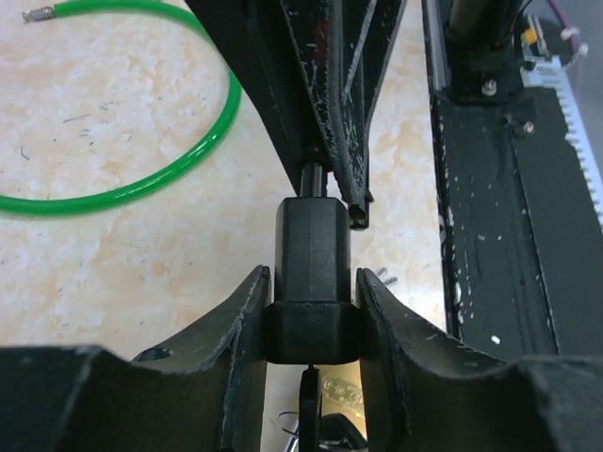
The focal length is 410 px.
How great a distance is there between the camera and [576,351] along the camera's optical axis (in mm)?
258

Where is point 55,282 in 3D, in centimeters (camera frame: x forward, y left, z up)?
(30.3, 18.1, -4.2)

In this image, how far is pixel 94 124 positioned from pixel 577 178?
426 millimetres

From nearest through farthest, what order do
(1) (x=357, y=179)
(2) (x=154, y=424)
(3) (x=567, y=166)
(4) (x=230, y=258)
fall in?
(2) (x=154, y=424)
(1) (x=357, y=179)
(4) (x=230, y=258)
(3) (x=567, y=166)

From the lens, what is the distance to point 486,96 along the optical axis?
1.210 feet

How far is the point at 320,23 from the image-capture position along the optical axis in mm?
101

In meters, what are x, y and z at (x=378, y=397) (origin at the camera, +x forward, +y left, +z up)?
(0.098, -0.019, -0.042)

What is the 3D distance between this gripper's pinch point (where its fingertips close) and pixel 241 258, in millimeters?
166

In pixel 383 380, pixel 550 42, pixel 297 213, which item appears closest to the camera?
pixel 383 380

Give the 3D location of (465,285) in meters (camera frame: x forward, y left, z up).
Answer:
(0.287, -0.118, -0.043)

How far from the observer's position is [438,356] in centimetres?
7.1

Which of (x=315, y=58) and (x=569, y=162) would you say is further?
(x=569, y=162)

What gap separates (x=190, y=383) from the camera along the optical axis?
53 millimetres

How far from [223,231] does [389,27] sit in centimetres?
21.4

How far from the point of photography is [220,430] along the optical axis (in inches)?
2.70

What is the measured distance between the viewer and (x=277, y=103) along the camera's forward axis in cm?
12.0

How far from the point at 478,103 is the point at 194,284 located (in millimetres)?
297

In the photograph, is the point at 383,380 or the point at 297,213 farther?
the point at 297,213

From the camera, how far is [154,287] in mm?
298

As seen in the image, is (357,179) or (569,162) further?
(569,162)

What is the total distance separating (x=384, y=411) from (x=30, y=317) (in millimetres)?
291

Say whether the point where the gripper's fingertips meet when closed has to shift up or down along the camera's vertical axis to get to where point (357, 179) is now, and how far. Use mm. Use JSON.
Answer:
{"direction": "up", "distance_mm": 35}

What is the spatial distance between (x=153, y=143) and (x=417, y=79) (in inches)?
10.22

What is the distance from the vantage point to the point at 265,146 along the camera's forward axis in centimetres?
36.2

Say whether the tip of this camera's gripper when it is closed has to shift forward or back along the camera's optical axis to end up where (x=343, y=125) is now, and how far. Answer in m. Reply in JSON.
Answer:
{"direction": "back", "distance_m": 0.024}

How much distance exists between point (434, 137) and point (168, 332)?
27.5 centimetres

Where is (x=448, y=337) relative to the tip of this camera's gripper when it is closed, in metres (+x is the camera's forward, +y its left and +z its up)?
(-0.064, -0.027, -0.004)
